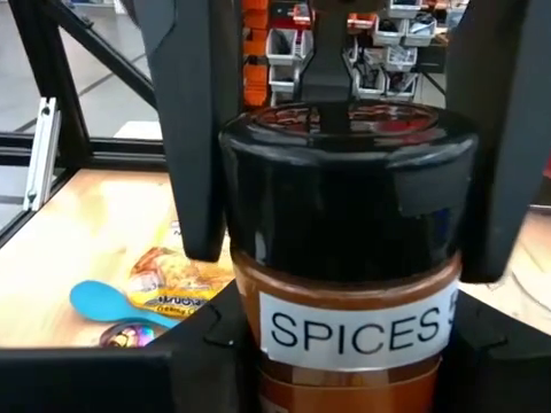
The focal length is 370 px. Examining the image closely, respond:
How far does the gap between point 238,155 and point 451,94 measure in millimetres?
66

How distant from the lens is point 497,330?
6.1 centimetres

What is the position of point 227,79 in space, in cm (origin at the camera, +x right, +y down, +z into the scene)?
(-0.9, -2.5, 7.4)

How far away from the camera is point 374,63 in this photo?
2.001 meters

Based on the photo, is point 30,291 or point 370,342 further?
point 30,291

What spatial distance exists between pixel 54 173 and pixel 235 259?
1.864 feet

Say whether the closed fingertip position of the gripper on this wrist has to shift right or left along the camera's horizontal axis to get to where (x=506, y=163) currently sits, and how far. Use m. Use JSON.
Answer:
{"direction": "right", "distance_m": 0.023}

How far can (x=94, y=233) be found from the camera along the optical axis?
0.438 meters

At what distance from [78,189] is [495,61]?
1.777ft

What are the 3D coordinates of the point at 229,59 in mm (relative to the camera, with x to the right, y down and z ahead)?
(-9, -30, 76)

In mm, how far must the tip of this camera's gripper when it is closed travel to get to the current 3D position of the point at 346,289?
58

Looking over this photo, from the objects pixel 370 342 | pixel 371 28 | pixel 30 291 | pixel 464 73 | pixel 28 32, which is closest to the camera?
pixel 370 342

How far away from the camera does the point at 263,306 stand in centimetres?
5.8

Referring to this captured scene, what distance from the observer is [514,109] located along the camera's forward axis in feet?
0.195

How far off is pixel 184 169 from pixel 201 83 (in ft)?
0.049

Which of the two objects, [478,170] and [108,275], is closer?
[478,170]

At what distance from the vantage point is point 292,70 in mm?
2039

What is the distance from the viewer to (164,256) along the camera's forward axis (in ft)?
1.130

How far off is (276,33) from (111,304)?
2.022 m

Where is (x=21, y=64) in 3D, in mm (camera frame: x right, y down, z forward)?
(-2348, -1310, 3519)

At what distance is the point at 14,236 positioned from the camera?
16.93 inches

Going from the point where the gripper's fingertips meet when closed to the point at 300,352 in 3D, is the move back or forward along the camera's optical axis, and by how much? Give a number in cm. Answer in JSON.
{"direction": "back", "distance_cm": 5.1}

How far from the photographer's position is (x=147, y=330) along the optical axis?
1.028ft

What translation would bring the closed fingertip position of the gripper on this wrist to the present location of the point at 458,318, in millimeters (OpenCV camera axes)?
(18, 2, -42)

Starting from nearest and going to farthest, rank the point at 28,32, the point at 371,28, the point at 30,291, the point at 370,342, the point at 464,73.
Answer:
1. the point at 370,342
2. the point at 464,73
3. the point at 30,291
4. the point at 28,32
5. the point at 371,28

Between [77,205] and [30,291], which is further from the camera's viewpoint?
[77,205]
